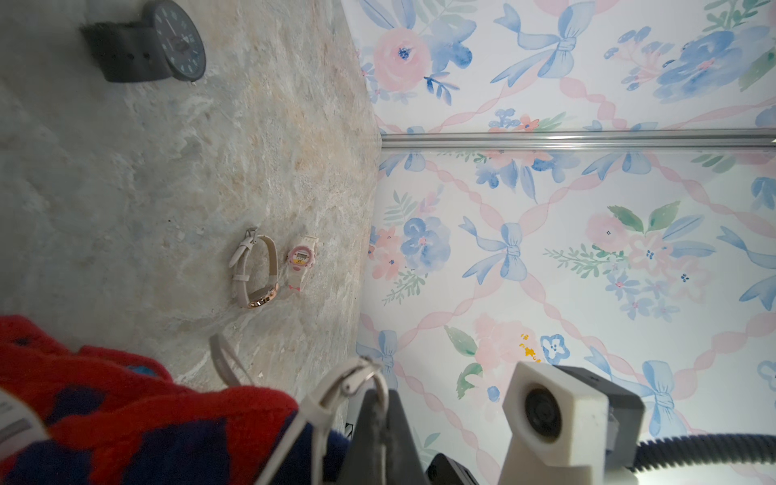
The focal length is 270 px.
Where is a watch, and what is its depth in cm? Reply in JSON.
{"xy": [303, 253], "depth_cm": 33.1}
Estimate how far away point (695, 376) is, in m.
0.54
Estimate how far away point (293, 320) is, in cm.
35.9
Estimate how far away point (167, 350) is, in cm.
19.1
